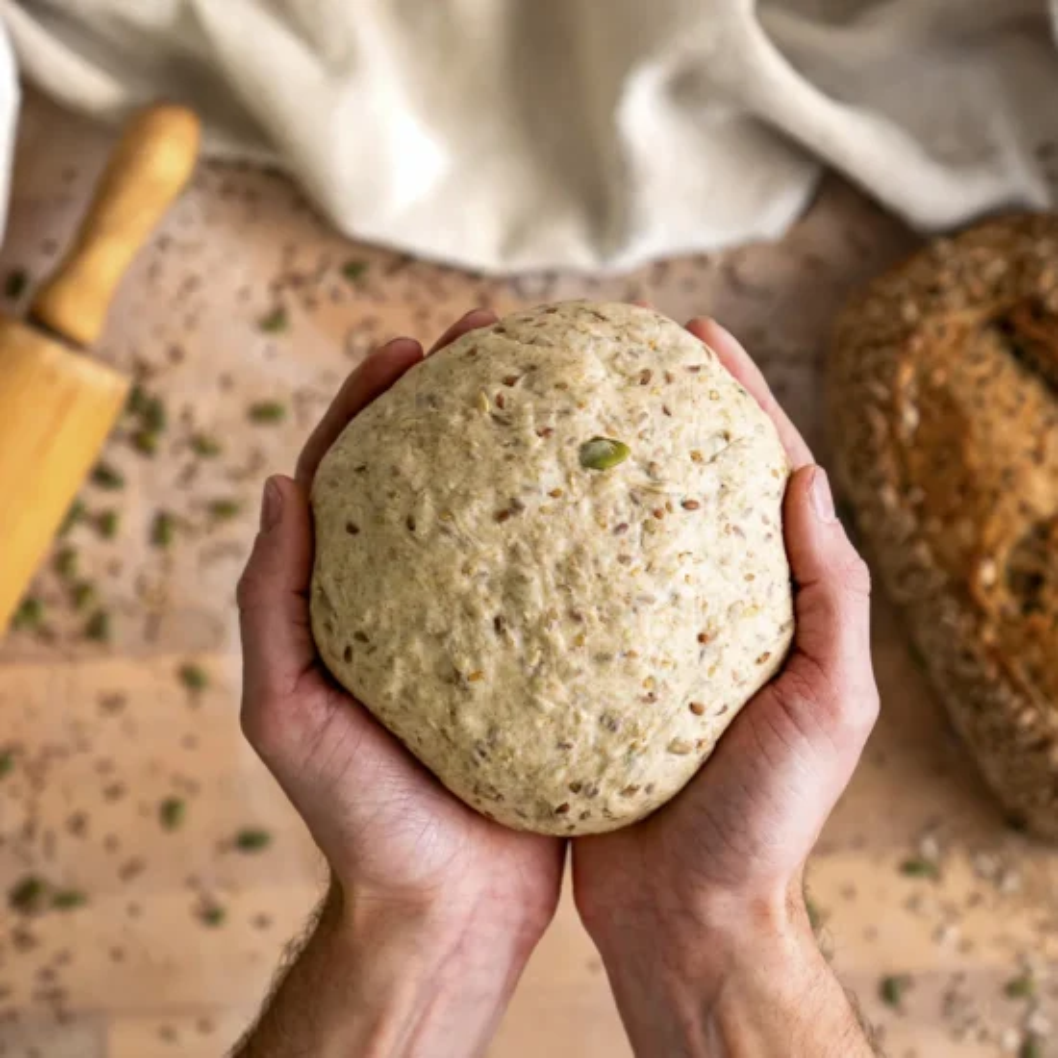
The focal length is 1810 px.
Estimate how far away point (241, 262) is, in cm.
76.0
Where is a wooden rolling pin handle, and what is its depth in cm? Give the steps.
Pixel: (120, 220)
Edges: (58, 333), (181, 106)
Span in the image = √((181 - 58)² + (333 - 106)²) = 258 px
Physical span ≈ 10.0 cm
Depth = focal length · physical span / span in the image = 1810 · 10.0 / 258 = 70.2 cm
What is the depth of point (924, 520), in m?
0.701
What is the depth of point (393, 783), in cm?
55.0
